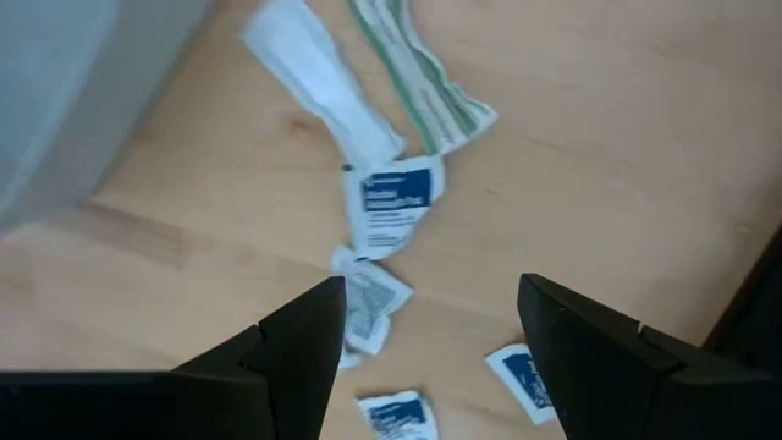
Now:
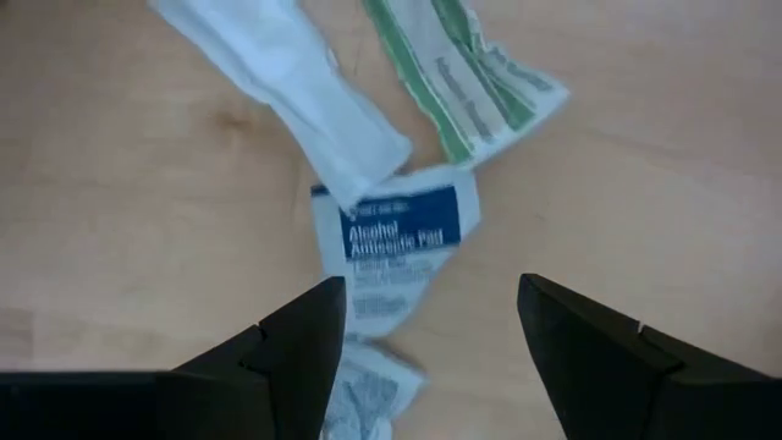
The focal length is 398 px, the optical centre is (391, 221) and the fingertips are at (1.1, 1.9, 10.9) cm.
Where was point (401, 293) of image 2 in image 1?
[396, 232]
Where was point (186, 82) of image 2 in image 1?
[272, 101]
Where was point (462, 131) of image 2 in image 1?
[435, 135]
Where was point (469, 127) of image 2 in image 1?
[439, 133]
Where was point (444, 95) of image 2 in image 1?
[425, 113]
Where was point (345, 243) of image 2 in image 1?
[362, 200]
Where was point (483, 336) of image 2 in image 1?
[450, 265]
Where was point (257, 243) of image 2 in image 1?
[310, 198]
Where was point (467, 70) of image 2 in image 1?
[438, 98]
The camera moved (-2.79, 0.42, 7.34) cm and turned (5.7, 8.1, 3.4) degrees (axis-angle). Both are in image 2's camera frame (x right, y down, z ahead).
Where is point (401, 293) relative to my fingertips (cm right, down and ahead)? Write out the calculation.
Match in image 1: (396, 232)
Lens distortion: small
Without the rotation = (396, 232) rotated by (-5.7, -8.1, -3.4) degrees = (341, 274)
Disparity in x = 341 − 401 = -60 px
Pixels from centre = 341 − 391 = -50 px
Depth = (focal length × move right − pixels from centre × move ahead) ÷ disparity = (398 × (-2.79) − (-50) × 7.34) ÷ (-60) = (-1110.42 − (-367)) ÷ (-60) = -743.42 ÷ (-60) = 12.4 cm
Right of the camera = (x − centre x) × depth ÷ focal length = (401 − 391) × 12.4 ÷ 398 = 0.3 cm
Down from the camera = (y − centre y) × depth ÷ focal length = (293 − 221) × 12.4 ÷ 398 = 2.2 cm
Offset = (right, down, depth) − fingertips = (0.3, 2.2, 12.4) − (1.1, 1.9, 10.9) = (-0.8, 0.3, 1.5) cm
Would closing now pinch that exact spot? maybe
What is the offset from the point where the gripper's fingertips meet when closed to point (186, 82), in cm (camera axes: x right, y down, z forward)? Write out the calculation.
Match in image 1: (272, 101)
Lens distortion: small
Without the rotation = (272, 101) rotated by (-5.7, -8.1, -3.4) degrees = (205, 147)
Disparity in y = 147 − 82 = 65 px
Pixels from centre = 147 − 221 = -74 px
Depth = (focal length × move down − pixels from centre × move ahead) ÷ disparity = (398 × 0.42 − (-74) × 7.34) ÷ 65 = (167.16 − (-543.16)) ÷ 65 = 710.32 ÷ 65 = 10.9 cm
Right of the camera = (x − centre x) × depth ÷ focal length = (186 − 391) × 10.9 ÷ 398 = -5.6 cm
Down from the camera = (y − centre y) × depth ÷ focal length = (82 − 221) × 10.9 ÷ 398 = -3.8 cm
Offset = (right, down, depth) − fingertips = (-5.6, -3.8, 10.9) − (1.1, 1.9, 10.9) = (-6.7, -5.7, 0.0) cm
Would closing now pinch that exact spot? no
